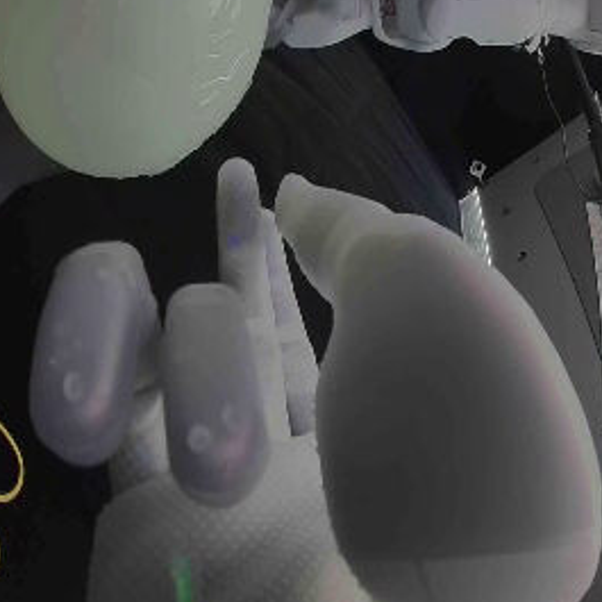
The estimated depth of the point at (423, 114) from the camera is 248.1 centimetres.
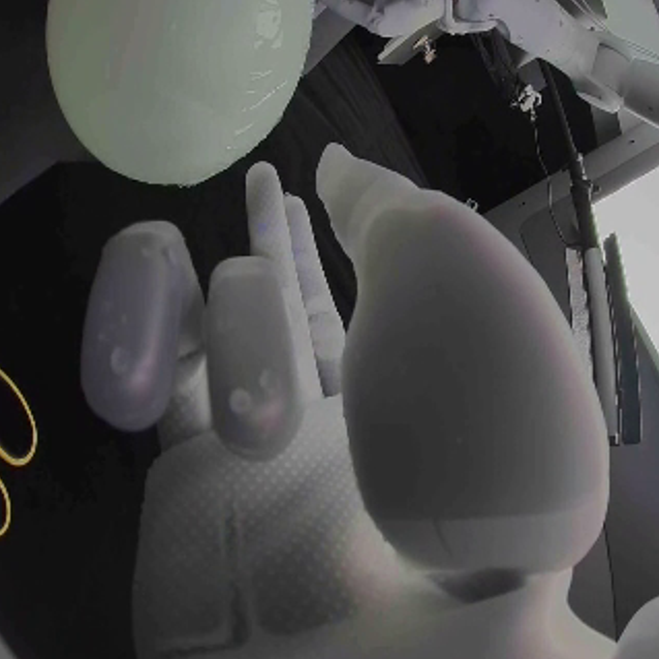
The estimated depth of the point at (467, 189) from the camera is 253.1 centimetres.
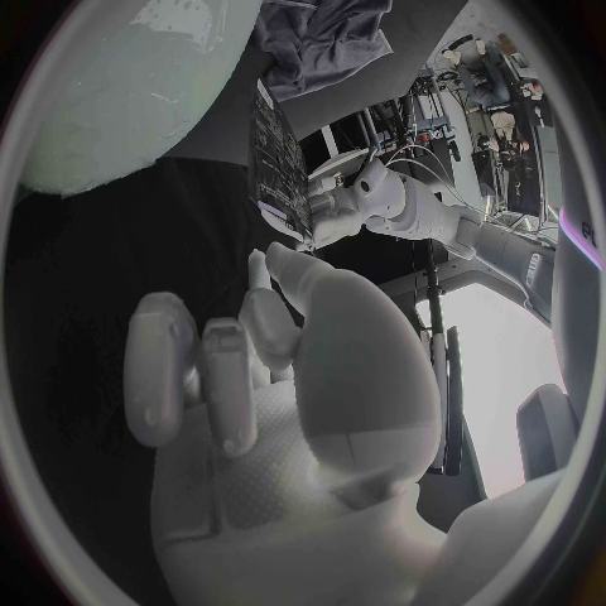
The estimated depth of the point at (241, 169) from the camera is 100.9 centimetres.
